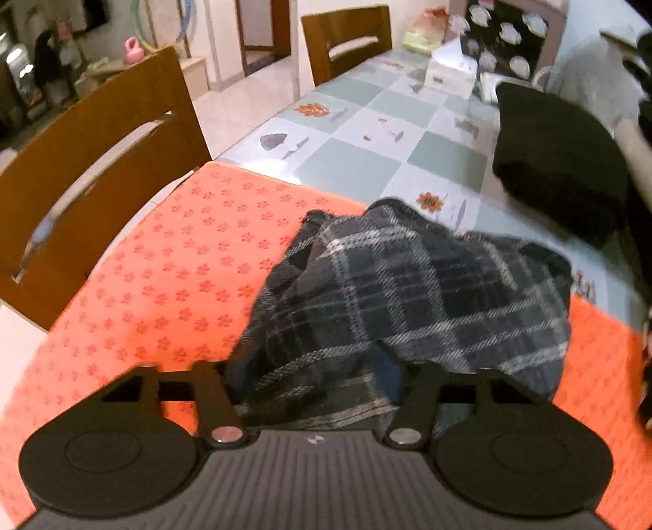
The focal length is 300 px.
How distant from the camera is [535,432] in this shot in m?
0.046

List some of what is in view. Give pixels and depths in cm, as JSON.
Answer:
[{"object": "folded black garment", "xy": [558, 163], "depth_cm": 21.8}, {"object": "orange cloth", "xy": [183, 264], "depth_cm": 24.9}, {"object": "tiled table", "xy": [366, 138], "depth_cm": 36.0}, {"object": "plaid garment", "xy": [407, 302], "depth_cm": 15.5}]

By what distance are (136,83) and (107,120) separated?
0.068m

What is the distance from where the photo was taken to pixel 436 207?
0.294 m

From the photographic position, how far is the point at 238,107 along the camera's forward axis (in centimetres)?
195.9

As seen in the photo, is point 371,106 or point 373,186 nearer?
point 373,186

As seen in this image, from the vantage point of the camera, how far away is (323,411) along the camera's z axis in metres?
0.116

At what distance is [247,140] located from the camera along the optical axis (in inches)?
13.88

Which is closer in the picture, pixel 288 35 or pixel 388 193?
pixel 388 193

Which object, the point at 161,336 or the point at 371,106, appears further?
the point at 371,106

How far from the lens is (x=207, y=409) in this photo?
65 mm

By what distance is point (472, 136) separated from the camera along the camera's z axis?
38.1cm

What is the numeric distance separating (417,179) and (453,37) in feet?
1.692

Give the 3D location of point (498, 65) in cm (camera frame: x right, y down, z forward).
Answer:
(42.0, -48.6, 48.8)

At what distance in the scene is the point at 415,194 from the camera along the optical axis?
0.304 meters

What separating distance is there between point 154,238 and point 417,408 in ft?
0.920

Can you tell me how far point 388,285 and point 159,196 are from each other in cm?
44.2

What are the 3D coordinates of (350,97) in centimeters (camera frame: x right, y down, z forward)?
(5.1, -28.3, 42.7)
